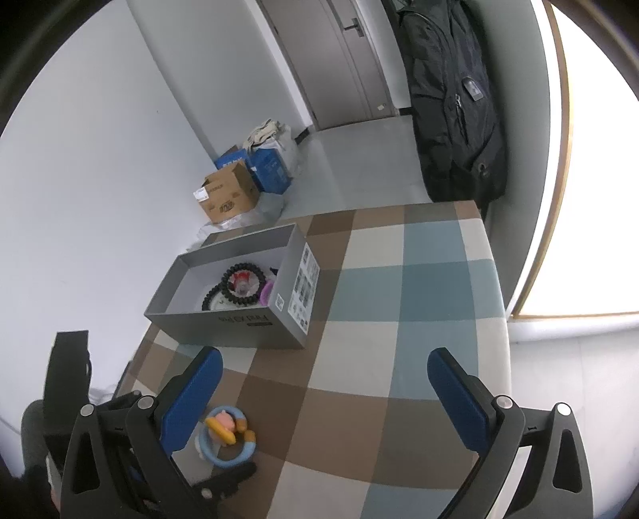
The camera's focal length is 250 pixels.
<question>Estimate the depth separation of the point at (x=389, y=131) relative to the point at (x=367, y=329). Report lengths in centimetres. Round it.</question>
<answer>149 centimeters</answer>
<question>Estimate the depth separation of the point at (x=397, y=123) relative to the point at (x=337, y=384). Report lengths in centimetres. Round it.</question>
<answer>162 centimeters</answer>
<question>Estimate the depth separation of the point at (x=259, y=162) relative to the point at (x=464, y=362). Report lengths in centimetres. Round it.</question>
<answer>108 centimeters</answer>
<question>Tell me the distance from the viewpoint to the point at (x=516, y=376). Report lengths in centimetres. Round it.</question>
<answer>40 centimeters</answer>
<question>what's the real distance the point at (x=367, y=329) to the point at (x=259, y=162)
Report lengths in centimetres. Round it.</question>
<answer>130 centimeters</answer>
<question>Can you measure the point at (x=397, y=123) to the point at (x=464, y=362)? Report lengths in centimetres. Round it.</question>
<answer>223 centimeters</answer>
